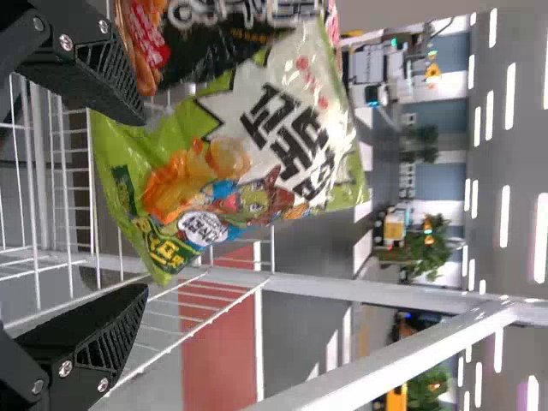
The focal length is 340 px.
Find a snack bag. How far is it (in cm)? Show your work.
Position in the image: (253, 151)
Edge pixels: (108, 205), (347, 107)
Size in pixels = √((347 - 108)² + (205 - 107)²) = 258 px
Physical size ≈ 21.8 cm
Distance = focal length × physical size / size in pixels = 340 × 21.8 / 258 = 28.7 cm
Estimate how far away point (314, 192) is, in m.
0.295
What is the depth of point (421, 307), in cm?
29.2
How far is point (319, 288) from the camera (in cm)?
32.7
